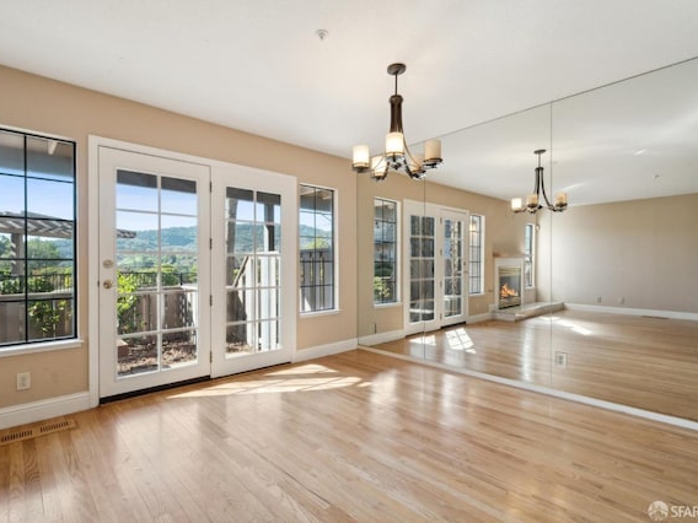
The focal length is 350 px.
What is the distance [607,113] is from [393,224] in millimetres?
2564

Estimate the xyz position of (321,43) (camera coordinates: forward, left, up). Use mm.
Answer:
(2323, 192, 1472)

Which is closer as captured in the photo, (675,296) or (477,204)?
(675,296)

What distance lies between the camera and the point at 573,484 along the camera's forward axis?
1.94 m

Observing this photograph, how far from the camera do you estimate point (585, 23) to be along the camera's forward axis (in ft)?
7.11

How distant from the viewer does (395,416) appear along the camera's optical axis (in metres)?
2.77

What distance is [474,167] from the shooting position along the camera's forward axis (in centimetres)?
410

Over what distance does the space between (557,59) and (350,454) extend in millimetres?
3102

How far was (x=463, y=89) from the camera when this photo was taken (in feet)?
9.78

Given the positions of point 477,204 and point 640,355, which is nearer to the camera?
point 640,355

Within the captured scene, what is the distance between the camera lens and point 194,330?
344cm

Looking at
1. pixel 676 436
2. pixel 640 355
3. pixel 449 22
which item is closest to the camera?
pixel 449 22

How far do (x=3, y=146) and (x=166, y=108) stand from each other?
1.27 meters

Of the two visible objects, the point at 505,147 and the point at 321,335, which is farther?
the point at 321,335

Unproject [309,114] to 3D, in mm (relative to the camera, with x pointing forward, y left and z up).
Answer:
(3426, 405, 1463)

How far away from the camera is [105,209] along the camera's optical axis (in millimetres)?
2921

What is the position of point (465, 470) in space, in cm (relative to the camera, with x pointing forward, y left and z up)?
(204, -67, -123)

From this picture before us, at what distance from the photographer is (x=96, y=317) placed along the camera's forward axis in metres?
2.86

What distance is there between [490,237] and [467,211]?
45 cm

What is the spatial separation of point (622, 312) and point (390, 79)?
280 centimetres

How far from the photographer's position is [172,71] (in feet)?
8.61

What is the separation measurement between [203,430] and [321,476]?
105cm

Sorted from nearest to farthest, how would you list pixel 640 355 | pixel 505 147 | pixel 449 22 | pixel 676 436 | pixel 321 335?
pixel 449 22
pixel 676 436
pixel 640 355
pixel 505 147
pixel 321 335
